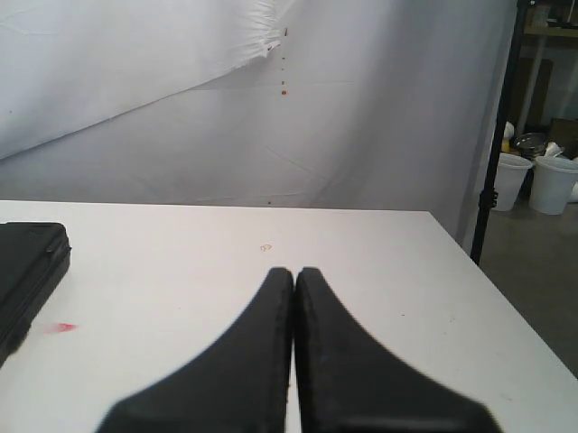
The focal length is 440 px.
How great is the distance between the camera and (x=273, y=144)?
3.181 ft

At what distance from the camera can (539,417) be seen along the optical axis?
371mm

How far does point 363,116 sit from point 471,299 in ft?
1.76

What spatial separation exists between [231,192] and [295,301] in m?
0.91

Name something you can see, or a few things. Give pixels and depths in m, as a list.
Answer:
- case (27,266): 0.412 m
- black pole (498,135): 0.972 m

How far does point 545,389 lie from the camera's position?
0.40 metres

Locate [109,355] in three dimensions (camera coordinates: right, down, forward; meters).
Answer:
(-0.159, 0.141, 0.399)

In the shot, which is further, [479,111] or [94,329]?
[479,111]

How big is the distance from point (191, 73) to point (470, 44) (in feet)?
1.89

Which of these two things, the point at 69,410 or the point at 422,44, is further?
the point at 422,44

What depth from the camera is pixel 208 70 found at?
0.89 metres

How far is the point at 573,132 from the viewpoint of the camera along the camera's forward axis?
3435 mm

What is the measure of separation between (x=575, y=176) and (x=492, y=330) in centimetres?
269.2

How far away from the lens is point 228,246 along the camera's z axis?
59.6 centimetres

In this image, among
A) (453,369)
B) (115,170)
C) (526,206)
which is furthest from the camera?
(526,206)

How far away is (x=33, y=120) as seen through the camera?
2.912 feet

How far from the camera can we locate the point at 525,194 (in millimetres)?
3023

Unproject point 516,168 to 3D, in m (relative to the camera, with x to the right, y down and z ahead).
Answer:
(1.358, -0.177, 2.676)
